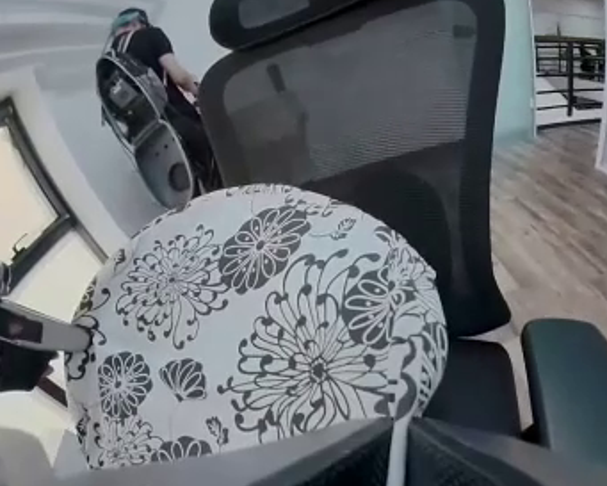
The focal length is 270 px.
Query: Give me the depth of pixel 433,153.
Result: Roughly 0.325 meters from the viewpoint.
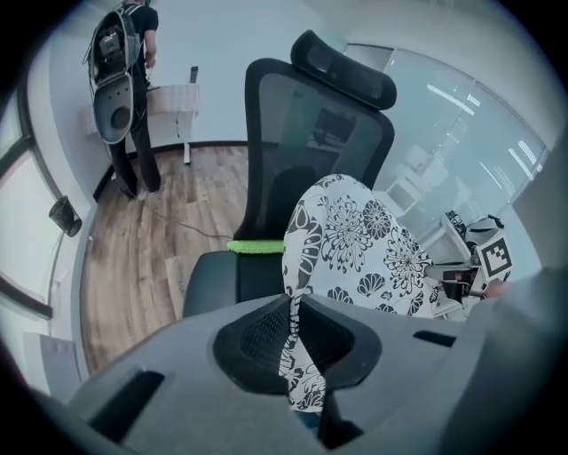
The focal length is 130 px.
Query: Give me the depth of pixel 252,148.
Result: Roughly 0.290 meters from the viewpoint.
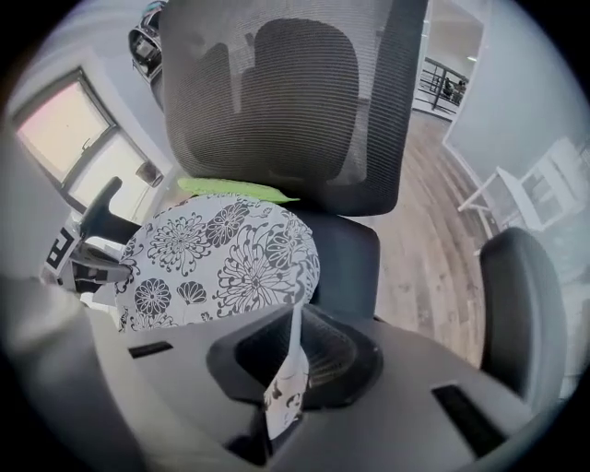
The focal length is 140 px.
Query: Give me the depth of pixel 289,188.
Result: Roughly 0.260 meters from the viewpoint.
